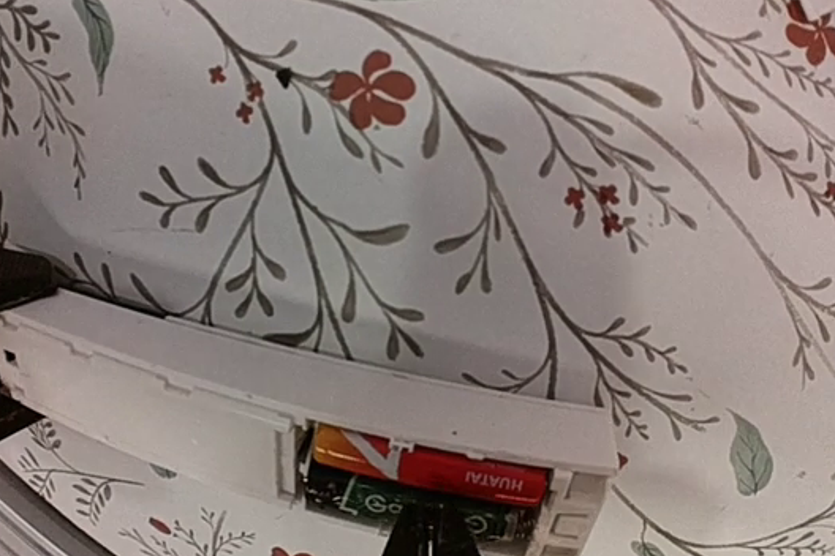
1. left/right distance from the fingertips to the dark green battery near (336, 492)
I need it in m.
0.018 m left.
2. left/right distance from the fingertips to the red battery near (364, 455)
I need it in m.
0.012 m left.
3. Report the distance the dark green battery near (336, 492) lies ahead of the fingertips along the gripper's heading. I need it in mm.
Estimated 5 mm.
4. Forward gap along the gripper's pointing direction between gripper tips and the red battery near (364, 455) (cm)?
The red battery near (364, 455): 0.5 cm.
